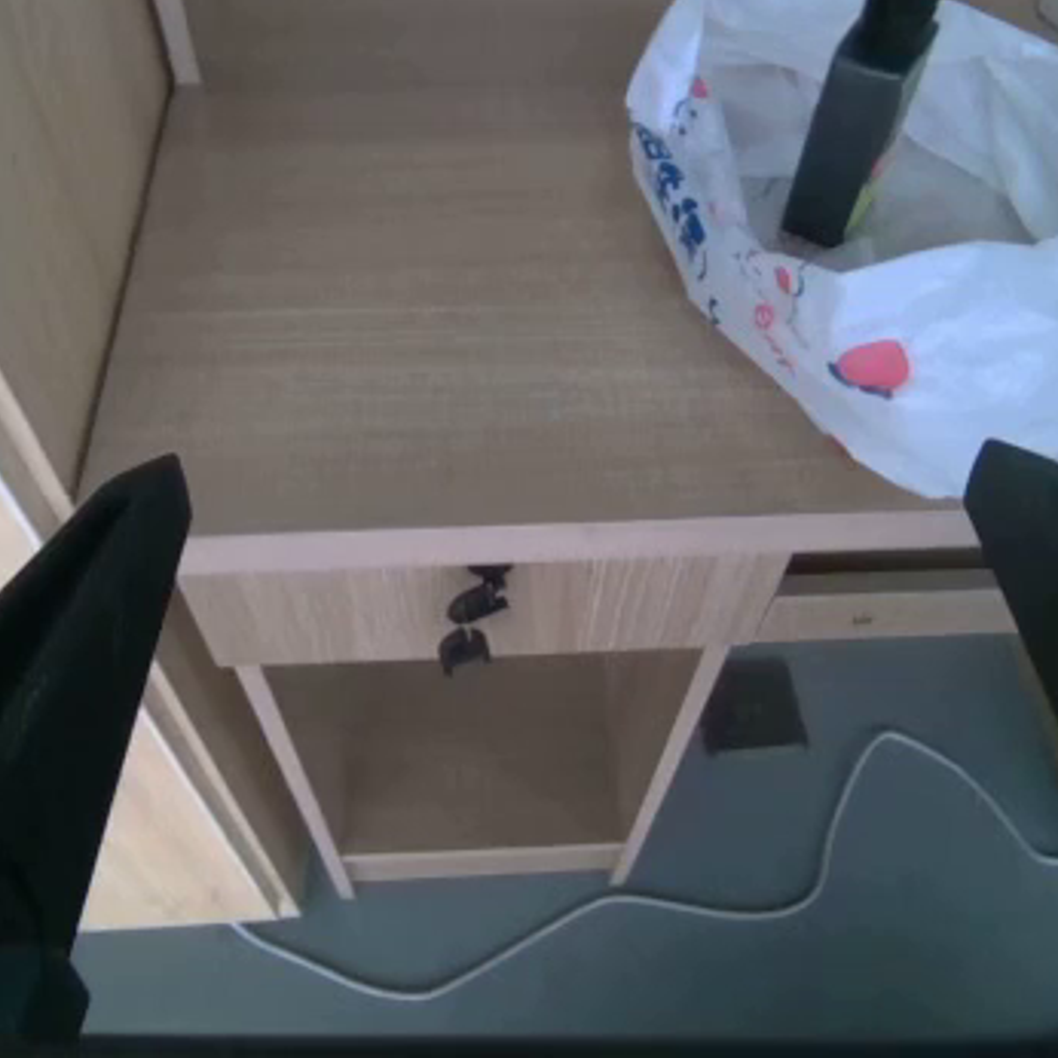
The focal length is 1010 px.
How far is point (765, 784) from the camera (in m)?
1.099
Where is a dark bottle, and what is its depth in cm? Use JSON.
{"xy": [885, 47], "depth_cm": 46.1}
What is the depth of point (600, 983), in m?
0.974
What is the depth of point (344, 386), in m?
0.474
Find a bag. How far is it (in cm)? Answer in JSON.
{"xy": [1007, 298], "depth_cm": 37.1}
